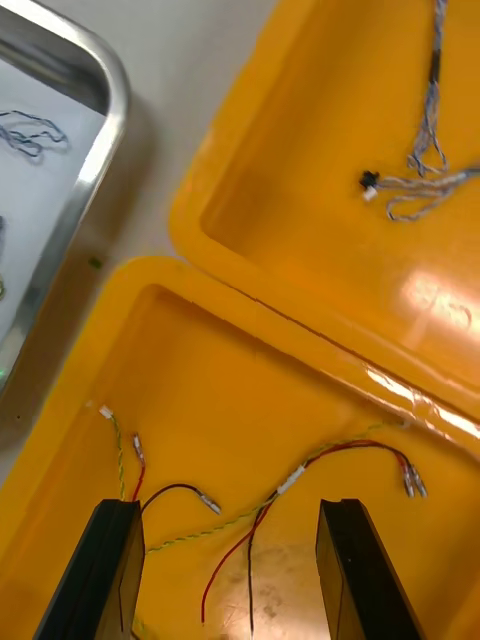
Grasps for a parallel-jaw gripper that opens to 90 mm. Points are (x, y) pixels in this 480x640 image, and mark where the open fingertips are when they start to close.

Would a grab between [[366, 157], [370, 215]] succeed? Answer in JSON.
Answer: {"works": true}

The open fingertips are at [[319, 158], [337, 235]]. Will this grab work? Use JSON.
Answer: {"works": false, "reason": "misses"}

